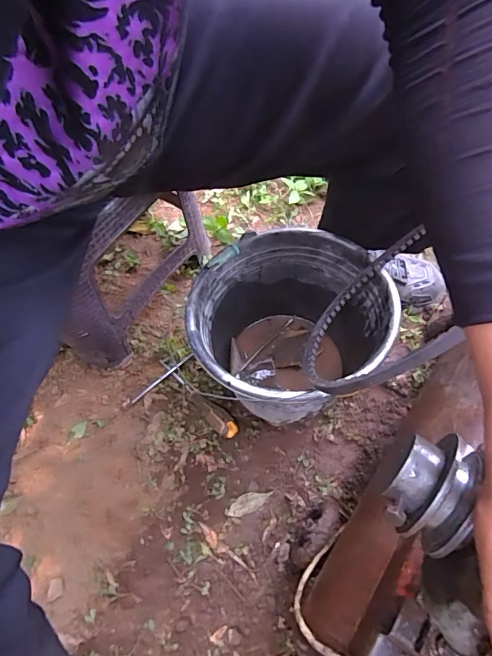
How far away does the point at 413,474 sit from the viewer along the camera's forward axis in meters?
0.271

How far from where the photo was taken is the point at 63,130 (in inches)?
10.44

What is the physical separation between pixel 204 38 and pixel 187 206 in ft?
1.075

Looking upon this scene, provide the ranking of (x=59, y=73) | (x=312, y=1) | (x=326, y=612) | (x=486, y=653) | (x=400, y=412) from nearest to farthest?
(x=486, y=653) < (x=59, y=73) < (x=312, y=1) < (x=326, y=612) < (x=400, y=412)

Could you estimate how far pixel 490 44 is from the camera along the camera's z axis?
0.605 ft

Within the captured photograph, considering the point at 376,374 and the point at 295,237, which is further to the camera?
the point at 295,237

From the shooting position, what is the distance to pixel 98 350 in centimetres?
70.9

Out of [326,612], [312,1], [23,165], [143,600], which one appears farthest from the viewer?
[143,600]

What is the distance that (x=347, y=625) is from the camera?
40.2cm

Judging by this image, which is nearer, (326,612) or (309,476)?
(326,612)

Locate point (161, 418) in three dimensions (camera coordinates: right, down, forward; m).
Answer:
(-0.136, 0.146, 0.723)

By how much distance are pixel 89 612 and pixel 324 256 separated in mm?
589

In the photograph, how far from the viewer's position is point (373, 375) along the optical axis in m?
0.447

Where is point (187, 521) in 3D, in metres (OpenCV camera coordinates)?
(-0.086, 0.285, 0.657)

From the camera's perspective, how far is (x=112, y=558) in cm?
63.9

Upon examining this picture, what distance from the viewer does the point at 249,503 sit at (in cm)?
66.9

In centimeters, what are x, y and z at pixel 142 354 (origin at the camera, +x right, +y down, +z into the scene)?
(-17.7, 4.5, 76.6)

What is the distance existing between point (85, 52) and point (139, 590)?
641 mm

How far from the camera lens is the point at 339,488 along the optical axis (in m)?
0.677

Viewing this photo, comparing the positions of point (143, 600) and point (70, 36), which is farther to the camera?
point (143, 600)

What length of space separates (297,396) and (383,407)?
0.290 metres

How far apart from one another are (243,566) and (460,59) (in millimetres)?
642

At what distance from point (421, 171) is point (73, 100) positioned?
0.642ft
